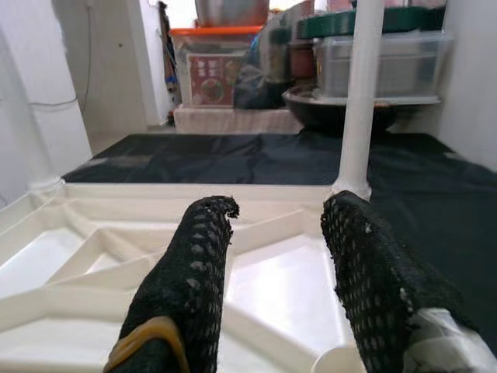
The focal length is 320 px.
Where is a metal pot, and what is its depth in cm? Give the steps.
Location: (214, 13)
Endpoints: (197, 13), (268, 13)
Size in pixels = 268 - 197 = 71 px
Physical size ~ 25.2 cm
Depth = focal length * physical size / size in pixels = 320 * 25.2 / 71 = 113.6 cm
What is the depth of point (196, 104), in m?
1.197
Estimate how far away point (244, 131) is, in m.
1.171
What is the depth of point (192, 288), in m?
0.062
